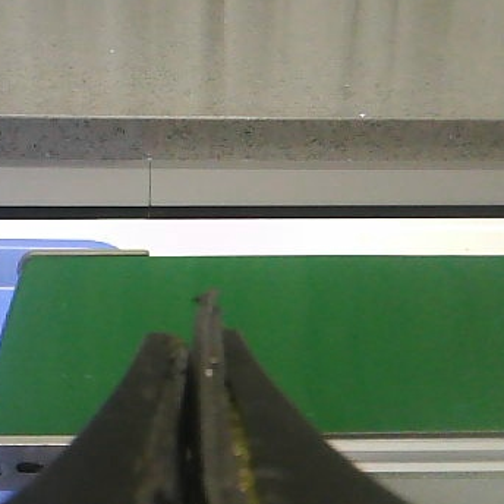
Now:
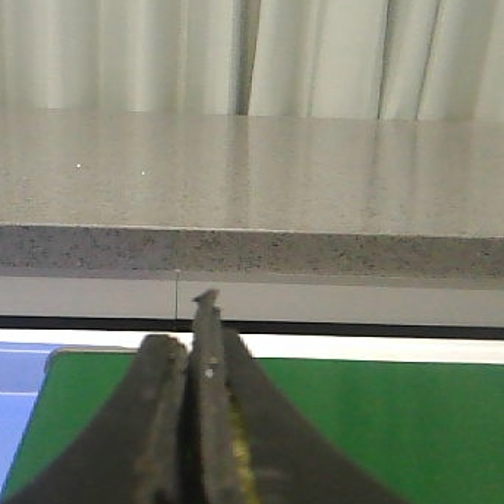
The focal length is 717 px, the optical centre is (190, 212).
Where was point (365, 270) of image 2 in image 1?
[338, 154]
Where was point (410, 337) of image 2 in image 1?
[380, 218]
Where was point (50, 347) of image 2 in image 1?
[23, 245]
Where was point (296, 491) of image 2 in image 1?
on the gripper
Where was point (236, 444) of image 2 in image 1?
on the gripper
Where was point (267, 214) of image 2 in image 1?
[240, 98]
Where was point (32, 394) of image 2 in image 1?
[7, 290]
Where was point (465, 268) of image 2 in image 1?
[437, 150]
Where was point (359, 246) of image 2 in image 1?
[332, 131]
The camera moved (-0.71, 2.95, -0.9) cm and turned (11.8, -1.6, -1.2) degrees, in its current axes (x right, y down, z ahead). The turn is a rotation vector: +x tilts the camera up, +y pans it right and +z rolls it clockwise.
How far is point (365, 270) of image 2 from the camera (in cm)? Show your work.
Match in image 1: (338, 154)
Lens distortion: small
With the camera's turn undone = (338, 154) rotated by (-11.8, 1.6, 1.2) degrees = (360, 306)
Disparity in y = 306 − 270 = 36 px
Pixels from centre = 306 − 212 = 94 px
Depth = (focal length × move down − pixels from centre × move ahead) / disparity = (717 × 2.95 − 94 × (-0.9)) / 36 = (2115.15 − (-84.6)) / 36 = 2199.75 / 36 = 61.1 cm
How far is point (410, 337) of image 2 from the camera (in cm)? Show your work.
Match in image 1: (380, 218)
Lens distortion: small
With the camera's turn undone = (380, 218) rotated by (-11.8, 1.6, 1.2) degrees = (405, 373)
Disparity in y = 373 − 337 = 36 px
Pixels from centre = 373 − 212 = 161 px
Depth = (focal length × move down − pixels from centre × move ahead) / disparity = (717 × 2.95 − 161 × (-0.9)) / 36 = (2115.15 − (-144.9)) / 36 = 2260.05 / 36 = 62.8 cm
